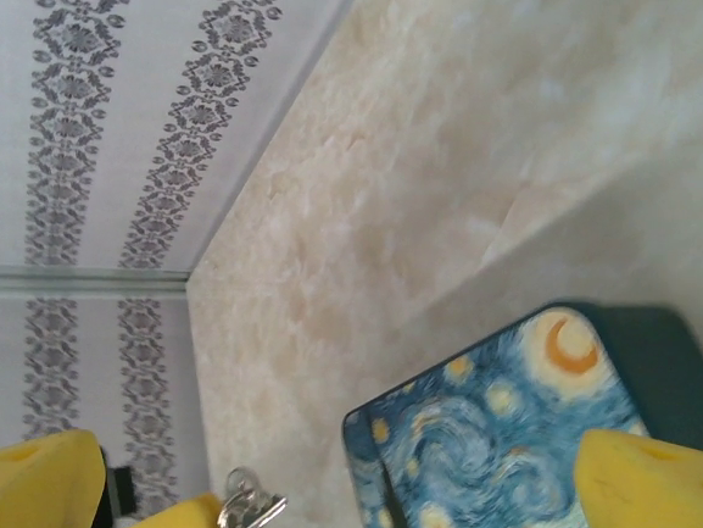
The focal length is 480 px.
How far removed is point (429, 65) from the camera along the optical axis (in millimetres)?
346

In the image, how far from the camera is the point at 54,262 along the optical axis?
0.743 meters

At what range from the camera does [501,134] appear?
0.960ft

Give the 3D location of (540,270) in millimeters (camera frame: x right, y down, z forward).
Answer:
(104, 3, 267)

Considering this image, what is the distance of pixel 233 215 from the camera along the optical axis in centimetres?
65.0

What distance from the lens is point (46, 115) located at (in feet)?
1.646

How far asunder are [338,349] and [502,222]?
200mm

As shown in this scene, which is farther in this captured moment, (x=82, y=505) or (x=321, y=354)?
(x=321, y=354)

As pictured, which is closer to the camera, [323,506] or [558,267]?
[558,267]

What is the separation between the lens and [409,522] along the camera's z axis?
236 millimetres

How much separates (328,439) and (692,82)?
36.9 cm

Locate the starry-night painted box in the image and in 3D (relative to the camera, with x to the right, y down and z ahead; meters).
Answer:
(507, 463), at (0.062, 0.080, 0.191)

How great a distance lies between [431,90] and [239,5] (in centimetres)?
23.0

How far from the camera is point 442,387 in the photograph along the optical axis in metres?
0.221

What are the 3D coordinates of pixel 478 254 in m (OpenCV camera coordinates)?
(0.079, -0.006, 0.304)

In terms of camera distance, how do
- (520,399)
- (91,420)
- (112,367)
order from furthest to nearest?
(112,367), (91,420), (520,399)

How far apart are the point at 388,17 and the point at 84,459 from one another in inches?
15.35

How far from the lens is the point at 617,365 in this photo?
159 mm
